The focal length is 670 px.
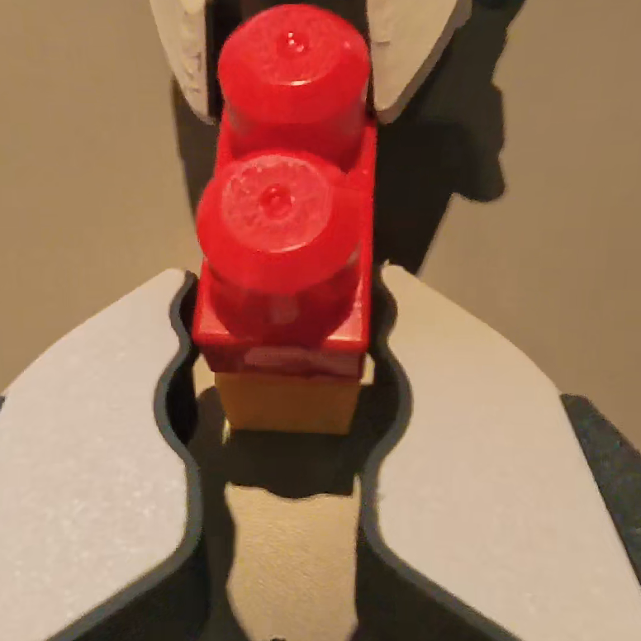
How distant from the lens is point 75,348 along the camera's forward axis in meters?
0.100

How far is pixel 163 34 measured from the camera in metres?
0.142

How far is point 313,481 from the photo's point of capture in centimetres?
16.9

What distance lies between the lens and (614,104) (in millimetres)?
223

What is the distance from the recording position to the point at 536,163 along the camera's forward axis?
0.213 metres

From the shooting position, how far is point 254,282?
100 millimetres
